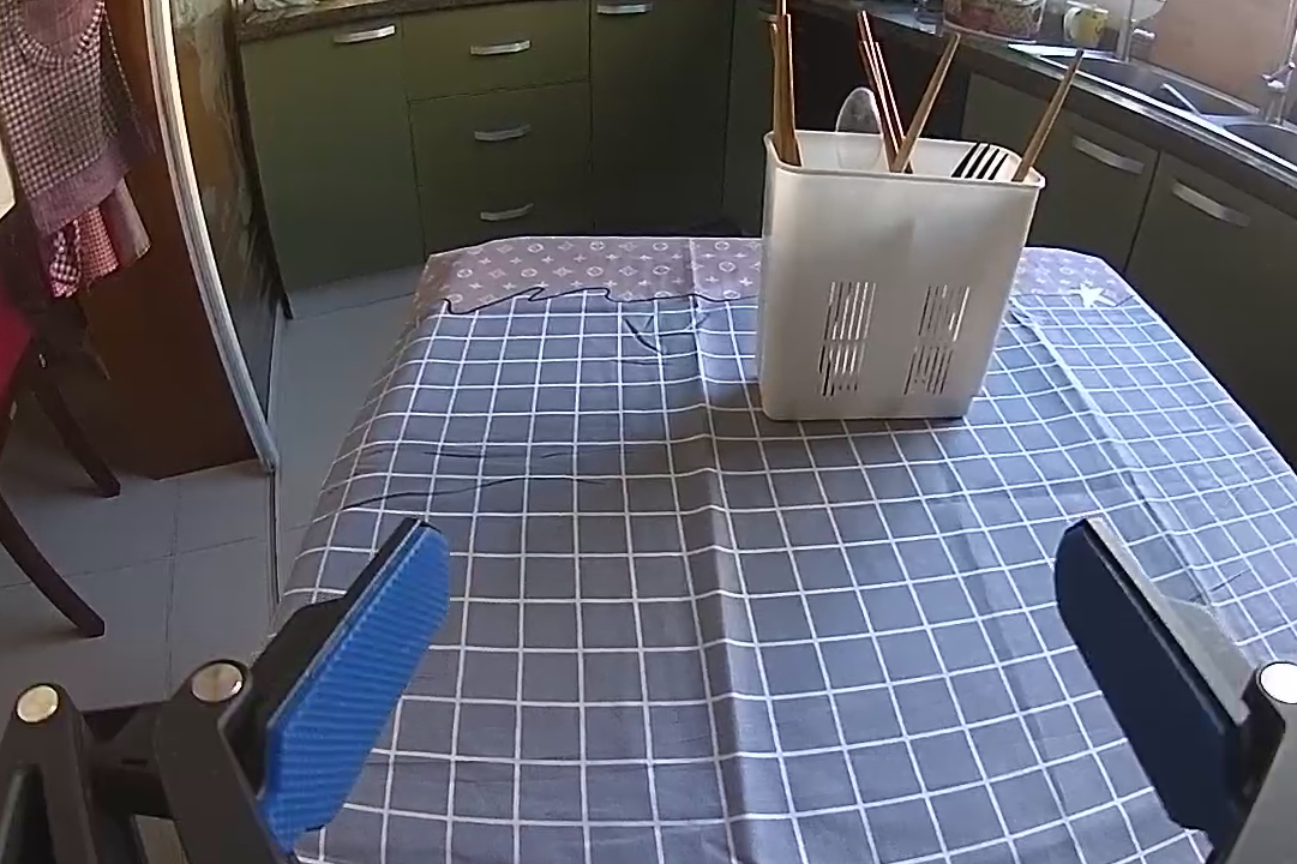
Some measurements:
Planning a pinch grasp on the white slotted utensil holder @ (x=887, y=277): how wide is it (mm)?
approximately 137 mm
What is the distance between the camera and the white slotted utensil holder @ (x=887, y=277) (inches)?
approximately 15.0 in
